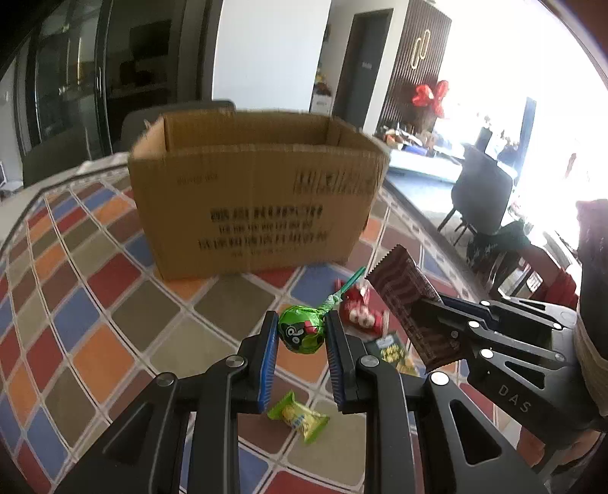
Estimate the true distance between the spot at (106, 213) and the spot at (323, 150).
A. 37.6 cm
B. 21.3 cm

A.

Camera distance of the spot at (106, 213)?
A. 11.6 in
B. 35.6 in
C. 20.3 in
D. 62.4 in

A.

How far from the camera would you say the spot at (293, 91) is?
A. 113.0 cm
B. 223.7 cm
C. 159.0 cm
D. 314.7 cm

A.

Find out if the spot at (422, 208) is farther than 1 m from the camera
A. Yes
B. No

A.

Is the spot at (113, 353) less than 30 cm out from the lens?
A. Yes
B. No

A.

